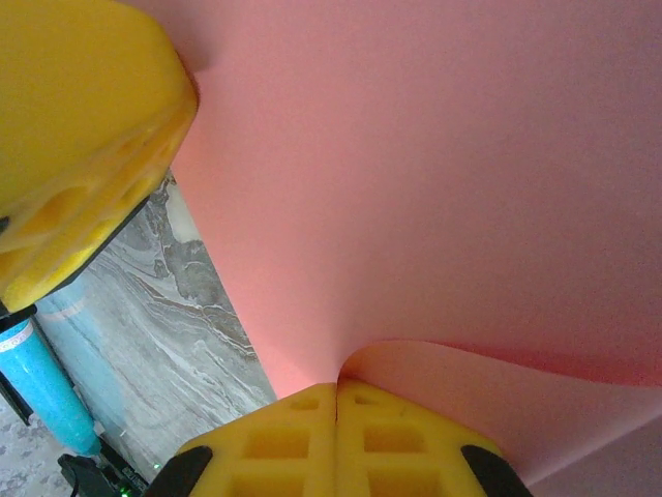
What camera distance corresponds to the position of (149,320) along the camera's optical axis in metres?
0.159

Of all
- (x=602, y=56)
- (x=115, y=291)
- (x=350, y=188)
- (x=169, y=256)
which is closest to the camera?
(x=602, y=56)

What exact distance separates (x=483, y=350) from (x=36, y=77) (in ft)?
0.245

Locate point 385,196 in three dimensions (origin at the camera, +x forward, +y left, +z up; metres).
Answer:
(0.063, -0.008, 0.008)

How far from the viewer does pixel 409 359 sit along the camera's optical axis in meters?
0.075

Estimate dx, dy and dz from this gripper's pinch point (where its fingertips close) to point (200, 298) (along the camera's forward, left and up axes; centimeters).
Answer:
(2.8, 4.1, 2.1)

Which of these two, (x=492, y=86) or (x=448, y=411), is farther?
(x=448, y=411)

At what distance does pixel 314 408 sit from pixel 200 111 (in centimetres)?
6.3

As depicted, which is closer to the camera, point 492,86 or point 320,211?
point 492,86

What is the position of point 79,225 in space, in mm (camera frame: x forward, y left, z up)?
(78, 49, 5)

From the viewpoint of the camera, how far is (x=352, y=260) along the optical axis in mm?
74

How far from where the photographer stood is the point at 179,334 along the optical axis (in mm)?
146

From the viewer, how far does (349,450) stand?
0.062m

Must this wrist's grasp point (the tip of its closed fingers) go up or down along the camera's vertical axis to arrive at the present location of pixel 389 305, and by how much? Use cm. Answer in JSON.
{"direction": "up", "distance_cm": 2.5}

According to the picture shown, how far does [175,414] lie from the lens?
0.656ft

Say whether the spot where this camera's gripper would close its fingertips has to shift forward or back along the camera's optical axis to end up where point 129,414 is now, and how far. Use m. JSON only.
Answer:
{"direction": "forward", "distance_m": 0.183}

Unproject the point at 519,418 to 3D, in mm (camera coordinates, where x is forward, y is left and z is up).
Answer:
(66, -31, -28)

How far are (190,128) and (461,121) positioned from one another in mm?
59

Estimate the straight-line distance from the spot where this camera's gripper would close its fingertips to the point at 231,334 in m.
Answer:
0.041

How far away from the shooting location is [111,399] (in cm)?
29.5

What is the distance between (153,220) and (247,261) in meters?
0.040

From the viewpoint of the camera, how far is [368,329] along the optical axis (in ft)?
0.260

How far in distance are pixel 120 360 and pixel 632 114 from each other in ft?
0.807

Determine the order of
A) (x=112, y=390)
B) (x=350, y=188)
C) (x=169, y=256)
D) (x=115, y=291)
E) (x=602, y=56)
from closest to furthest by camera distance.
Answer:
(x=602, y=56), (x=350, y=188), (x=169, y=256), (x=115, y=291), (x=112, y=390)

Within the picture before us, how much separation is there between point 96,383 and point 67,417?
0.380 ft

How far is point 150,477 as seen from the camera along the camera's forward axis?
35.3 centimetres

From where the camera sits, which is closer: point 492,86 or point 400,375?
point 492,86
